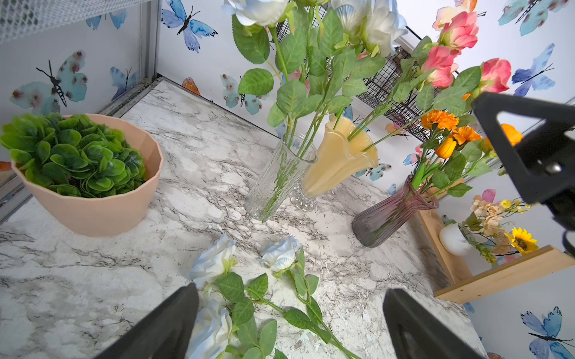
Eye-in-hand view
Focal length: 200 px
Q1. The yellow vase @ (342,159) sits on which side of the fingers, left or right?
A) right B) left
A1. A

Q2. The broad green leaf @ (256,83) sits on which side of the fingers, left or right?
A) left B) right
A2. A

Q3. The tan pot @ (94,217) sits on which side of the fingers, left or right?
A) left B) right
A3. A

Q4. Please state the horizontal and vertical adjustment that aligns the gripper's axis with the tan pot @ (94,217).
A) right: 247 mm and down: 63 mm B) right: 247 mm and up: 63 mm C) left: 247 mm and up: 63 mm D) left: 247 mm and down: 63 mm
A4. D

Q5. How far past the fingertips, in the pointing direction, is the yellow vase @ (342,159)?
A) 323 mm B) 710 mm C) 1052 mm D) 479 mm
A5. A

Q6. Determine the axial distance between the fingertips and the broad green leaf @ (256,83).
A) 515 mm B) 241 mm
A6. B

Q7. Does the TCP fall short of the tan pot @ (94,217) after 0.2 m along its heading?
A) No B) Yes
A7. A

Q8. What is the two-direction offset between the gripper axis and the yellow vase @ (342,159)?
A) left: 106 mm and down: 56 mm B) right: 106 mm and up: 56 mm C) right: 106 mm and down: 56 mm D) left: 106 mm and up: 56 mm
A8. C

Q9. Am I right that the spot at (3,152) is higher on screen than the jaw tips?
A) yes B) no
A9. A

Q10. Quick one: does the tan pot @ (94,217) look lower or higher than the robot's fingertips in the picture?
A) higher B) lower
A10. A

